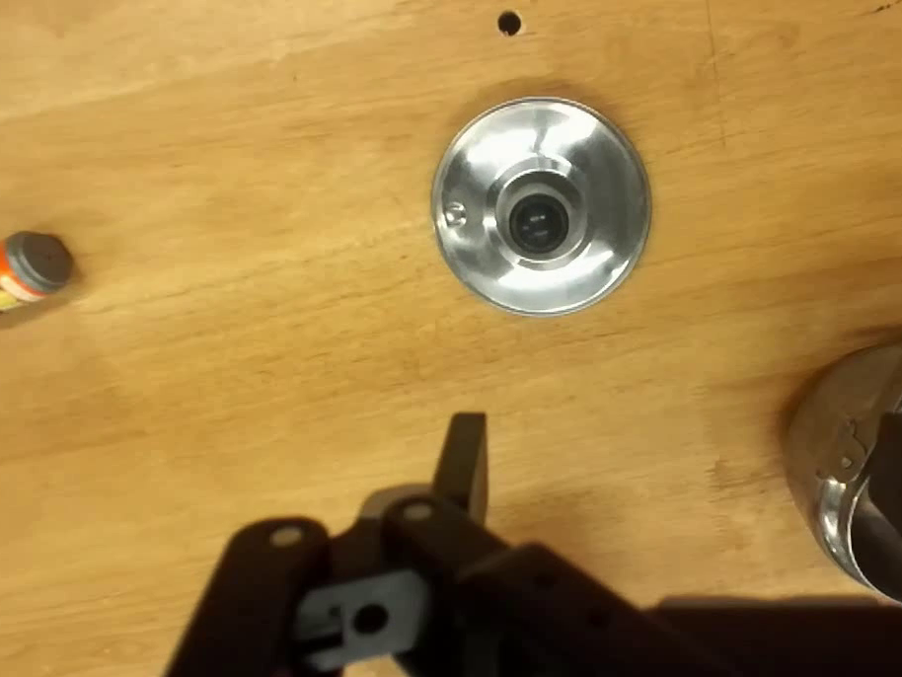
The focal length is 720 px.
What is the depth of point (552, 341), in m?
0.35
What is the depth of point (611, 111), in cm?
30.9
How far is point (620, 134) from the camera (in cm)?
30.4
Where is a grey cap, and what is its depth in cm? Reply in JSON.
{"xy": [43, 263], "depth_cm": 31.1}
